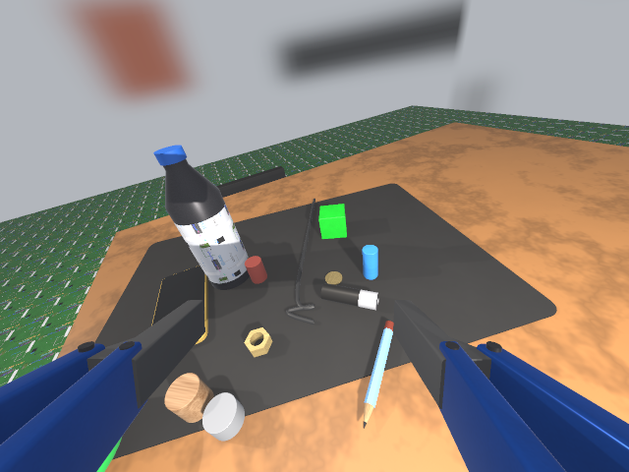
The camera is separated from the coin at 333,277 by 341 millimetres.
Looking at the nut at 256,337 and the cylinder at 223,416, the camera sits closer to the cylinder.
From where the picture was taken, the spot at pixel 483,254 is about 336 millimetres away.
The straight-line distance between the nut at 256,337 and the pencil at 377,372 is 141 millimetres.
